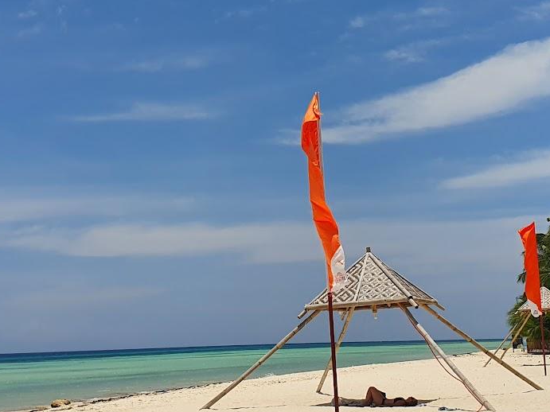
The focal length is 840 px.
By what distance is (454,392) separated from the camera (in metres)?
18.2

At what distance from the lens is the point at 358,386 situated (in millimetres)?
23757

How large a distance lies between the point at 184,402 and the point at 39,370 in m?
47.4

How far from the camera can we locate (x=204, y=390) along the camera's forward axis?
28319 millimetres

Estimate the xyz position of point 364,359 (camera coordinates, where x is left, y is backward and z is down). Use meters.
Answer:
(-6.51, -62.05, 11.10)

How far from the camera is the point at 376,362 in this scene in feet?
167

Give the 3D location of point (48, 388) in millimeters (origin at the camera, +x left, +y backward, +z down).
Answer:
(9755, -36553, 7792)

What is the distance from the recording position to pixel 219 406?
58.2 ft

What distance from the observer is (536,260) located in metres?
19.3

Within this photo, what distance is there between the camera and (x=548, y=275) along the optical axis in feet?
132

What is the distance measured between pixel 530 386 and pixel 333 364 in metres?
8.77

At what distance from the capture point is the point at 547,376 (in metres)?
22.1

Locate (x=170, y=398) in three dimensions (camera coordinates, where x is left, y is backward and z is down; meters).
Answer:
(3.03, -24.69, 5.53)

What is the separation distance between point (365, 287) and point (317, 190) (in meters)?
5.00

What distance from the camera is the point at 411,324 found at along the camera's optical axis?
14771 millimetres
